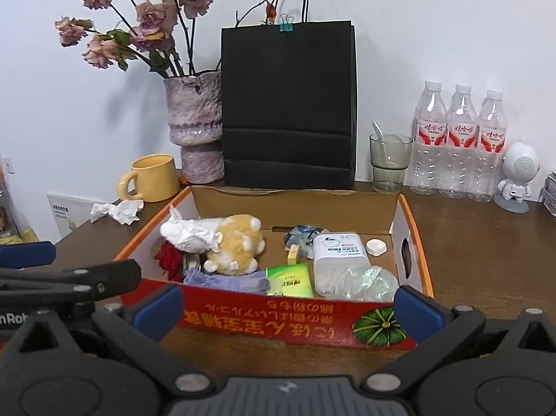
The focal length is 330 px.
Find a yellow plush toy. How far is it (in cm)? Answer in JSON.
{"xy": [239, 235], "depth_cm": 39.2}
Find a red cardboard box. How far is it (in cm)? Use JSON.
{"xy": [292, 320], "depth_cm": 29.3}
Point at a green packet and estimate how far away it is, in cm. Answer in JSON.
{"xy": [289, 281], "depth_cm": 36.5}
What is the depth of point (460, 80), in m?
0.555
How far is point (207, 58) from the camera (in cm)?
69.1
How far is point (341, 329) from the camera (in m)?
0.290
